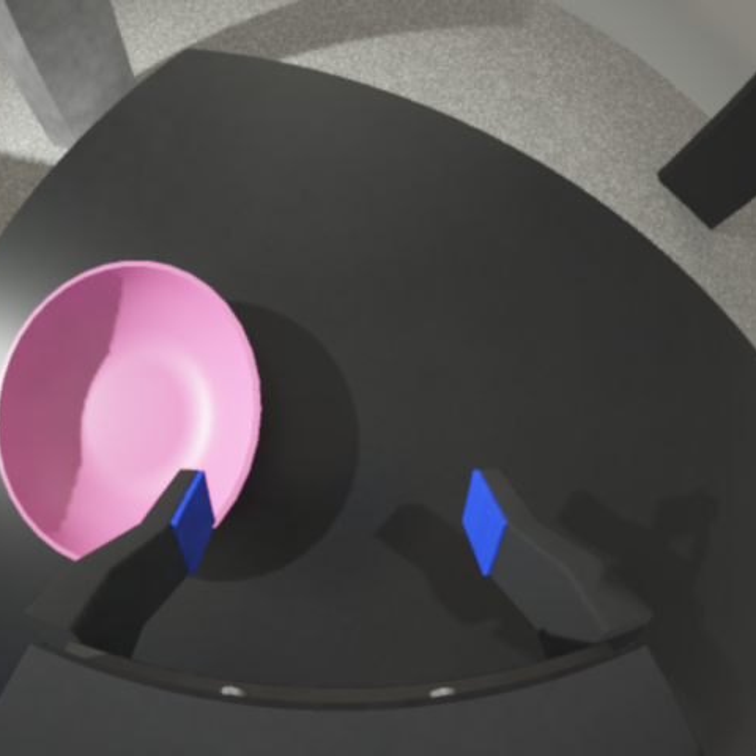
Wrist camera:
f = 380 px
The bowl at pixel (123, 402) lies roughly 0.137 metres from the fingertips.
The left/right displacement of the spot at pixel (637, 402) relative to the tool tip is 0.220 metres right.
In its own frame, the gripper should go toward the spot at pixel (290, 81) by 0.043 metres left and 0.237 metres up.
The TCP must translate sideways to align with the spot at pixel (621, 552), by 0.196 metres right.
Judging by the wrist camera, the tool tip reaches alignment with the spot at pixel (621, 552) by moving down.
